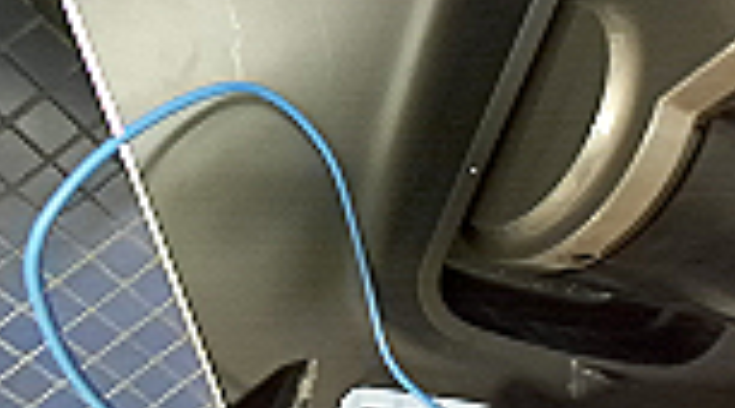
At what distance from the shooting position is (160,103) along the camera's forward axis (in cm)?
18.3

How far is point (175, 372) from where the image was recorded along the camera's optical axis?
571 mm

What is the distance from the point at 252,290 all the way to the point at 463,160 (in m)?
0.116

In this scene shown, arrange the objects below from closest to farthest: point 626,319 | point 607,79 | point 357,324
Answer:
point 607,79 → point 357,324 → point 626,319

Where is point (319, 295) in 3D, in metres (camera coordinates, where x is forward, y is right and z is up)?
(0.215, -0.024, -0.046)

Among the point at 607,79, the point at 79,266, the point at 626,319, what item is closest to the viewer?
the point at 607,79

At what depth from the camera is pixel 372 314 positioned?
20.9cm

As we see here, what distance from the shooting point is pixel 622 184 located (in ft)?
0.457

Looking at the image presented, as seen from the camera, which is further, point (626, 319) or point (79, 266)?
point (79, 266)

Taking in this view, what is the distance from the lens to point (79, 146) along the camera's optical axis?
0.470 m

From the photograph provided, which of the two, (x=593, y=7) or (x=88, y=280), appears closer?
(x=593, y=7)

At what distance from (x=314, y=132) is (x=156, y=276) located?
1.394 feet

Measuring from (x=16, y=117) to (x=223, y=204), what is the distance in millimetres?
405

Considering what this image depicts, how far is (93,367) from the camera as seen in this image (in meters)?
0.545

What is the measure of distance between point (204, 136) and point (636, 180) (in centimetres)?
16.7

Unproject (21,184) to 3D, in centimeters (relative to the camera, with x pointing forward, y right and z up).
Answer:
(47.0, -37.9, 2.1)

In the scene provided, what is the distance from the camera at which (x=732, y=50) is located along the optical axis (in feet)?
0.388

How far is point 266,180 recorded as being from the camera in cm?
19.8

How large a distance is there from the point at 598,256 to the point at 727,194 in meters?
0.046

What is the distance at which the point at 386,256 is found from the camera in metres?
0.213

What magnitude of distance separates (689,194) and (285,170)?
157 millimetres

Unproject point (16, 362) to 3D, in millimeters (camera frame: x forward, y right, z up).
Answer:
(526, -435, -197)

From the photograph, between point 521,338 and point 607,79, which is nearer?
point 607,79
